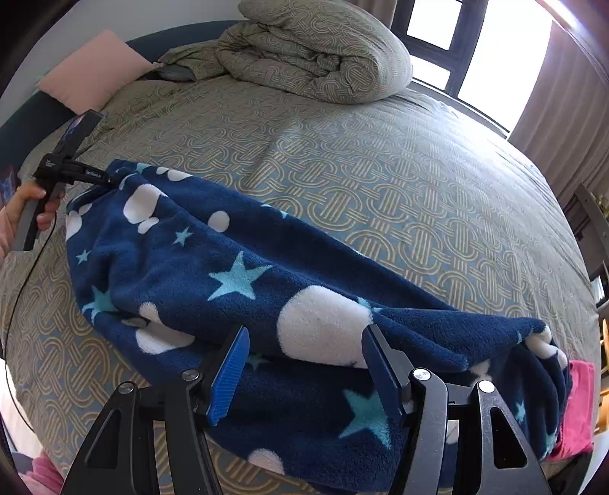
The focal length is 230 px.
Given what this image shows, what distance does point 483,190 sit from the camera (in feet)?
1.29

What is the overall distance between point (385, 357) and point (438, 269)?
0.23 metres

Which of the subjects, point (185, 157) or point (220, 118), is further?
point (220, 118)

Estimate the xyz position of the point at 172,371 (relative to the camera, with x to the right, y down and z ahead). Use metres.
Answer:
(-0.103, 0.082, 0.147)

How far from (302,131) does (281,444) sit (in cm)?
47.9

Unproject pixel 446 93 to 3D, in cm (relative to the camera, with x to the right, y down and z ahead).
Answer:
(119.9, -146.3, 133.1)

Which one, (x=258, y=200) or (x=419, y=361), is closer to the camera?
(x=419, y=361)

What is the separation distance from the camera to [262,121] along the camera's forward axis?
425 millimetres

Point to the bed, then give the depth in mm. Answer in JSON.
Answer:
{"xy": [381, 171], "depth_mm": 360}

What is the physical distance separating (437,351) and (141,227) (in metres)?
0.34

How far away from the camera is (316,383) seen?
15.7cm

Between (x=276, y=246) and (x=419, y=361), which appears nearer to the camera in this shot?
(x=419, y=361)

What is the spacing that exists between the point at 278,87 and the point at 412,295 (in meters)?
0.69

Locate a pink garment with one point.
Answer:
[579, 411]

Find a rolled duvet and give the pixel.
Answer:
(316, 50)

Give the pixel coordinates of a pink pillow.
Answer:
(91,65)

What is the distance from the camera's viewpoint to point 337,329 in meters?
0.16

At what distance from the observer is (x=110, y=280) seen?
0.628 feet

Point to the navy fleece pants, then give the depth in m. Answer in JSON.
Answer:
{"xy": [236, 267], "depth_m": 0.197}

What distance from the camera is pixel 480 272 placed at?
0.27 metres

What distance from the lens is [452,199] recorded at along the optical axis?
0.35 meters

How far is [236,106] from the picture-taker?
469mm
